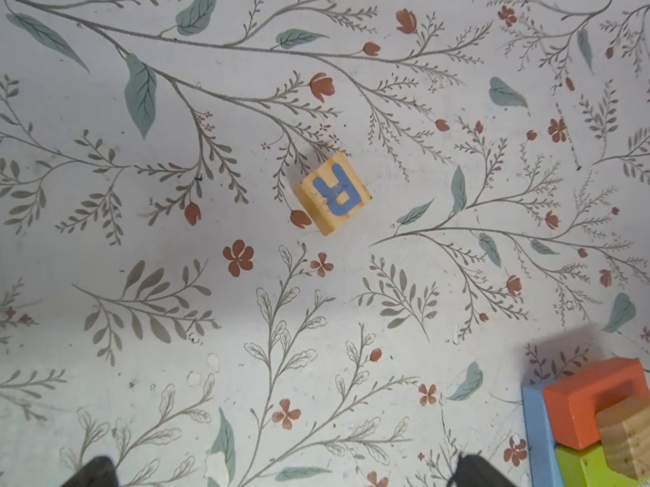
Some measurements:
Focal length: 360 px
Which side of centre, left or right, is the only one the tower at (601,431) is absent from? left
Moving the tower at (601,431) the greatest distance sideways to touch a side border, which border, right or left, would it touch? left
